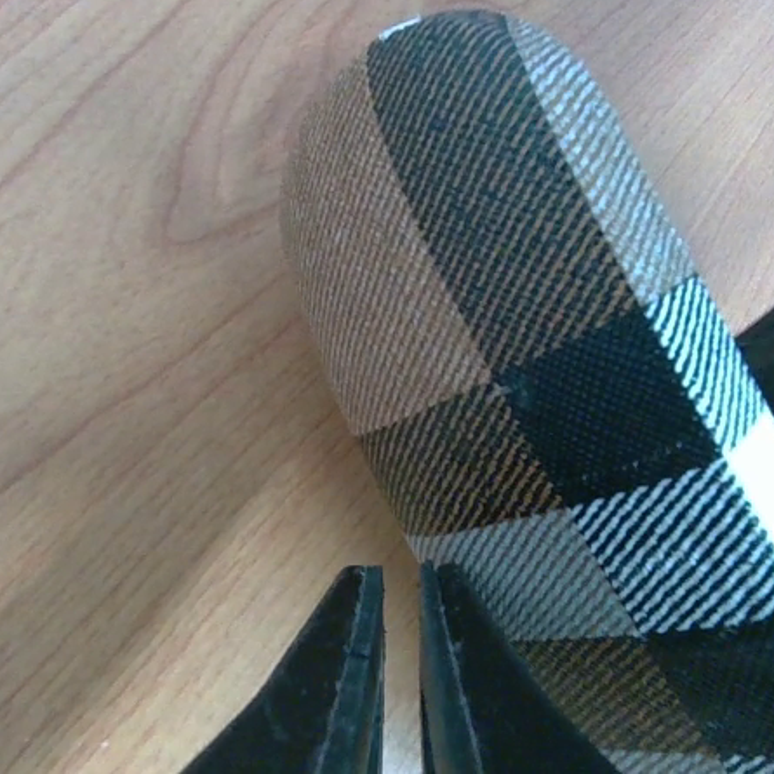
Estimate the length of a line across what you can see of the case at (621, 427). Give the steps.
Real span ~ 5.1 cm
Endpoints: (410, 543), (743, 361)
Span in the image = sqrt((743 - 410)**2 + (543 - 361)**2) = 379 px
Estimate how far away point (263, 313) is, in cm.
13.3
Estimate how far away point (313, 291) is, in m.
0.100
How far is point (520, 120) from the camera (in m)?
0.076
